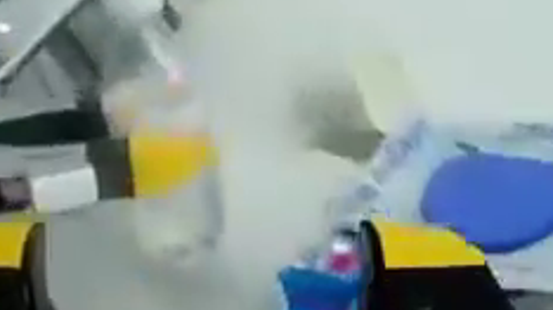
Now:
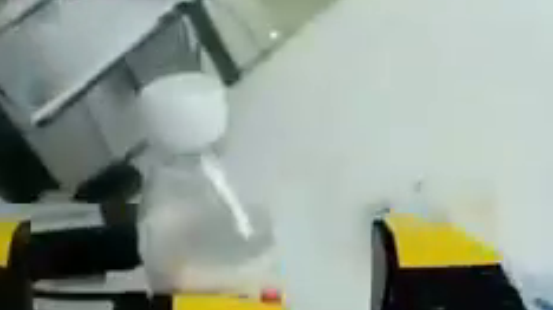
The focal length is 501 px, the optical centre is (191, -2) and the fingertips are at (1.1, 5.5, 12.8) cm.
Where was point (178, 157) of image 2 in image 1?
[122, 28]
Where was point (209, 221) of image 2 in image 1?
[152, 80]
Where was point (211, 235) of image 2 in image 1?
[154, 90]
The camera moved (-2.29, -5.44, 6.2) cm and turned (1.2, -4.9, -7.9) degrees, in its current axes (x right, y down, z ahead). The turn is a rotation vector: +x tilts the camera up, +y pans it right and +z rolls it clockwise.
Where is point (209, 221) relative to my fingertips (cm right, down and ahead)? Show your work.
Same point in image 1: (152, 80)
Lens distortion: too large to triangulate
Depth ≈ 17.3 cm
Right of the camera ≈ 0.6 cm
Down from the camera ≈ 8.3 cm
From the fingertips = (right, down, depth) - fingertips = (0.6, 8.3, 17.3) - (1.1, 5.5, 12.8) = (-0.5, 2.8, 4.5) cm
Between the fingers? no
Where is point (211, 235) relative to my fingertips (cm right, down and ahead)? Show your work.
Same point in image 1: (154, 90)
Lens distortion: too large to triangulate
Depth ≈ 17.1 cm
Right of the camera ≈ 0.7 cm
Down from the camera ≈ 8.8 cm
From the fingertips = (right, down, depth) - fingertips = (0.7, 8.8, 17.1) - (1.1, 5.5, 12.8) = (-0.4, 3.3, 4.3) cm
Between the fingers? no
